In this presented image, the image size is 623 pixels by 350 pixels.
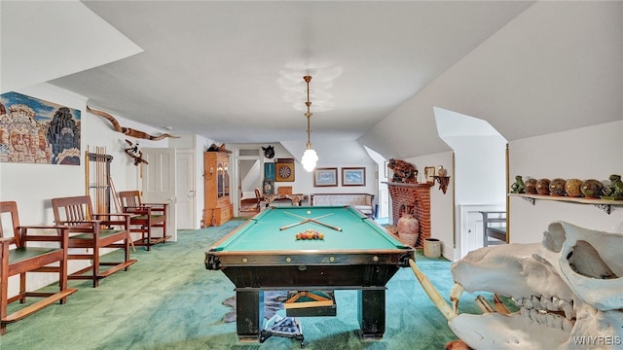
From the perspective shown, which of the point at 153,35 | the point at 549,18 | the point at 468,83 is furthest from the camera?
the point at 468,83

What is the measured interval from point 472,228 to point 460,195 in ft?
1.70

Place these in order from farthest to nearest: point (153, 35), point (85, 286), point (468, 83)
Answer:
point (85, 286) → point (468, 83) → point (153, 35)

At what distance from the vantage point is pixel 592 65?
1748 mm

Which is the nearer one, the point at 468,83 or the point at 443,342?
the point at 443,342

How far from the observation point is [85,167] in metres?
3.99

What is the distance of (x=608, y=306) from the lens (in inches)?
27.3

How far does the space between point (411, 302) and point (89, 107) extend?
16.3ft

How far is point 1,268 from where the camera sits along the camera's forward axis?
2.21 metres

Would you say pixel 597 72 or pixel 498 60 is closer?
pixel 597 72

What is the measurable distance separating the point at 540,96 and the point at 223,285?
367 centimetres

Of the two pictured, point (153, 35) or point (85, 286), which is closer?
point (153, 35)

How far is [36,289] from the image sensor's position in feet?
10.3

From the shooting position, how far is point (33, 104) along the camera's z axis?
3174mm

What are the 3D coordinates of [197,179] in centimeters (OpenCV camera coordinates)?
(-287, 11, 692)

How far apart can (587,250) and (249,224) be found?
2664mm

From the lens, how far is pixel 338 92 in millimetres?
3502

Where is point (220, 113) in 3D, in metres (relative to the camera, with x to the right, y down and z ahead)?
(-1.51, -1.03, 4.57)

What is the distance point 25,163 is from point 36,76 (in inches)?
59.7

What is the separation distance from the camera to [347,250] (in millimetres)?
1890

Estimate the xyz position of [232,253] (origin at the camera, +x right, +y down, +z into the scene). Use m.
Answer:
(-0.54, 0.53, 1.86)

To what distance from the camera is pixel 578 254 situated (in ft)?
2.74

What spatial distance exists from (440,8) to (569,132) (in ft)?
5.06
